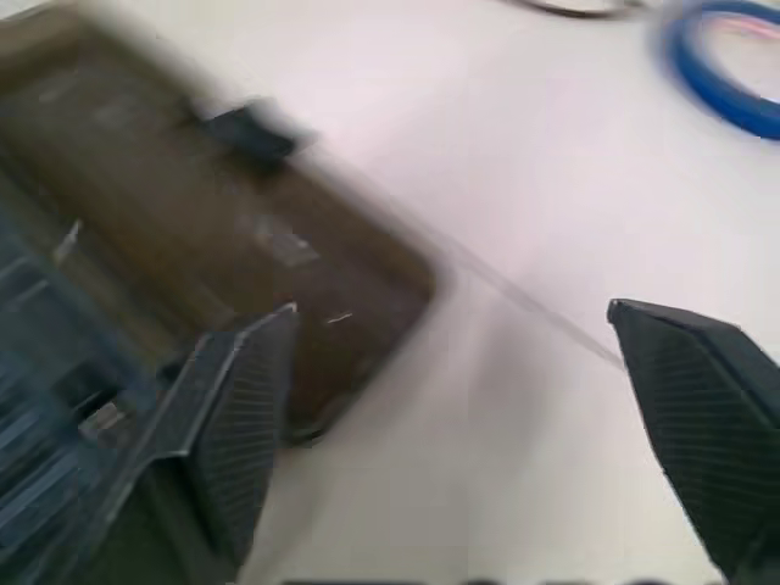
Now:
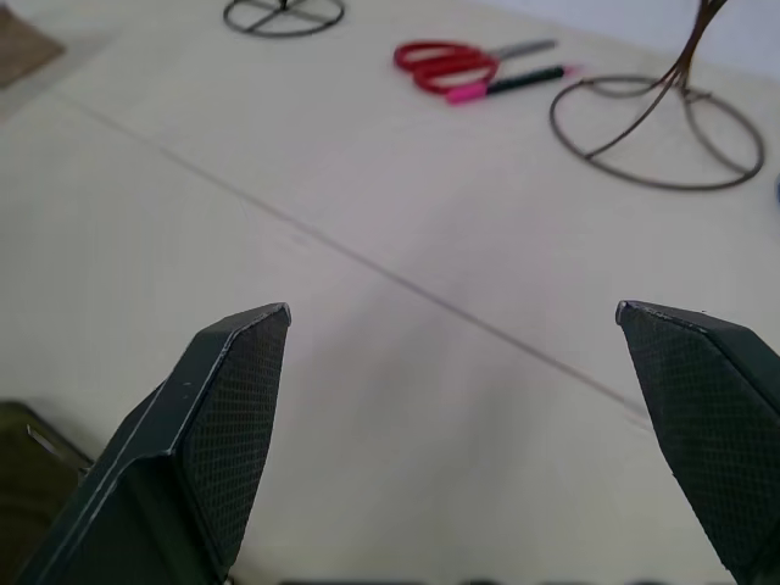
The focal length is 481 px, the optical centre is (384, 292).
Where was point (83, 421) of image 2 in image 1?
out of view
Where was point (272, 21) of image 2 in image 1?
out of view
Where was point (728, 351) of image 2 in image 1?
on the gripper
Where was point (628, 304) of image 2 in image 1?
on the gripper
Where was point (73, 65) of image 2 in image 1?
out of view
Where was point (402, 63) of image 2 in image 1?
out of view
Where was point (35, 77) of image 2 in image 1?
out of view
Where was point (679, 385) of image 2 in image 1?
on the gripper
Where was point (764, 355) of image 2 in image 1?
on the gripper
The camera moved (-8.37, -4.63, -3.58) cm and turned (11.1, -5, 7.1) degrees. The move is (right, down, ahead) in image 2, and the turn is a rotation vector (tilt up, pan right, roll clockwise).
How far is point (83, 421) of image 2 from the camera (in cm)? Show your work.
In image 1: out of view, so can't triangulate
Depth by eye: about 21.4 cm
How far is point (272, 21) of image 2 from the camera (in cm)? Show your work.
In image 1: out of view, so can't triangulate
Depth by eye: about 51.0 cm
